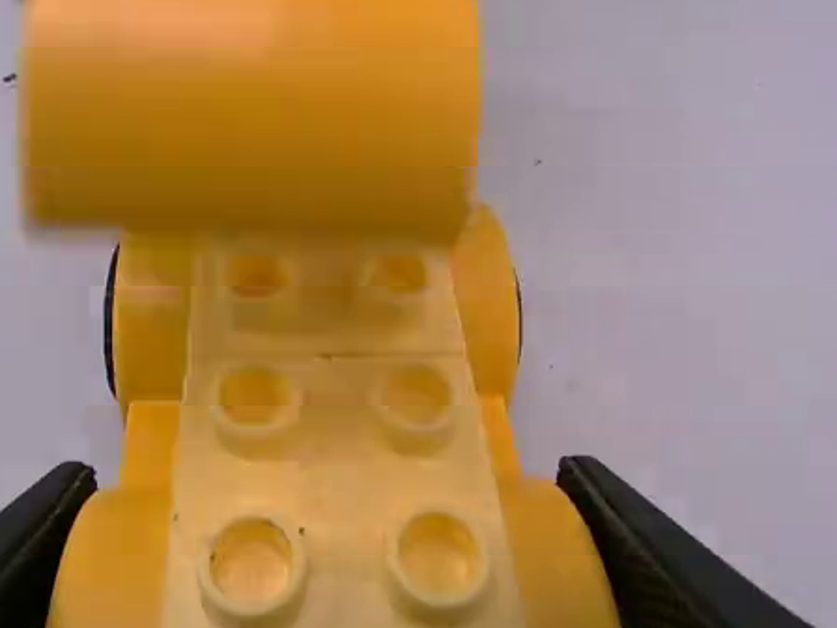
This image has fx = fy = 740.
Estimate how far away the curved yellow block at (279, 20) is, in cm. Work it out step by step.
Physical span ≈ 3.4 cm
Edge pixels: (25, 11), (479, 28)
Span in the image = sqrt((479 - 25)^2 + (28 - 11)^2) = 454 px
Depth = focal length * physical span / span in the image = 740 * 3.4 / 454 = 5.5 cm
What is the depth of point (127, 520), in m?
0.07
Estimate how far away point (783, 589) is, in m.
0.11
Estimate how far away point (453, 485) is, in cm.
7.1
